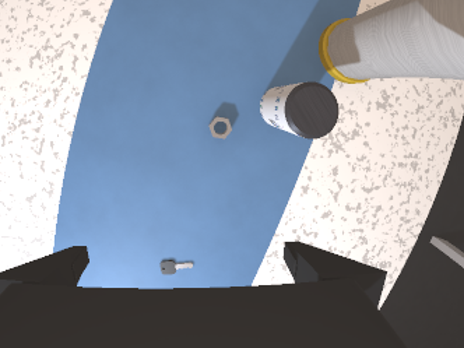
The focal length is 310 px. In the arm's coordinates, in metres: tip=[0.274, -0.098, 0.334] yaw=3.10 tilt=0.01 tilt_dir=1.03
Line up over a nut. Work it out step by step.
Nut: pixel (222, 134)
Going straight down, the gripper lands at: (195, 158)
Error right in the image ≈ 0.035 m
Error up in the image ≈ 0.032 m
Image right, in the arm's axes = (cos(yaw), sin(yaw)) = (cos(3.10), sin(3.10)) = (-0.999, 0.042)
Image up, in the arm's axes = (-sin(yaw), cos(yaw)) = (-0.042, -0.999)
Move = error right × image right + error up × image up = 0.035 × (-0.999, 0.042) + 0.032 × (-0.042, -0.999) = (-0.036, -0.030) m
Target = tip + move = (0.274, -0.098) + (-0.036, -0.030) = (0.238, -0.128) m
Length of the move = √((-0.036)² + (-0.030)²) = 0.047 m
Lined up before the move (within 0.02 m)? 0.047 ≥ 0.02, so no
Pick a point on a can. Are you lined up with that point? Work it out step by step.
Can: pixel (301, 109)
Going straight down, the gripper lands at: (195, 158)
Error right in the image ≈ 0.096 m
Error up in the image ≈ 0.068 m
Image right, in the arm's axes = (cos(yaw), sin(yaw)) = (cos(3.10), sin(3.10)) = (-0.999, 0.042)
Image up, in the arm's axes = (-sin(yaw), cos(yaw)) = (-0.042, -0.999)
Move = error right × image right + error up × image up = 0.096 × (-0.999, 0.042) + 0.068 × (-0.042, -0.999) = (-0.099, -0.064) m
Target = tip + move = (0.274, -0.098) + (-0.099, -0.064) = (0.175, -0.162) m
Length of the move = √((-0.099)² + (-0.064)²) = 0.118 m
Lined up (within 0.02 m)? 0.118 ≥ 0.02, so no
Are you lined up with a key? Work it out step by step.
Key: pixel (172, 266)
Going straight down, the gripper lands at: (195, 158)
Error right in the image ≈ -0.038 m
Error up in the image ≈ -0.158 m
Image right, in the arm's axes = (cos(yaw), sin(yaw)) = (cos(3.10), sin(3.10)) = (-0.999, 0.042)
Image up, in the arm's axes = (-sin(yaw), cos(yaw)) = (-0.042, -0.999)
Move = error right × image right + error up × image up = -0.038 × (-0.999, 0.042) + (-0.158) × (-0.042, -0.999) = (0.045, 0.156) m
Target = tip + move = (0.274, -0.098) + (0.045, 0.156) = (0.319, 0.058) m
Length of the move = √(0.045² + 0.156²) = 0.162 m
Lined up (within 0.02 m)? 0.162 ≥ 0.02, so no
